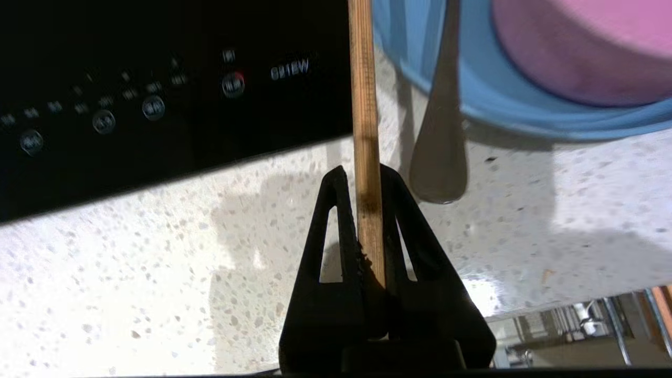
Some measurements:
I'd like the distance from the camera to point 328,41.
19.0 cm

So how far away from us is point 308,191 in this picture?
17.9 cm

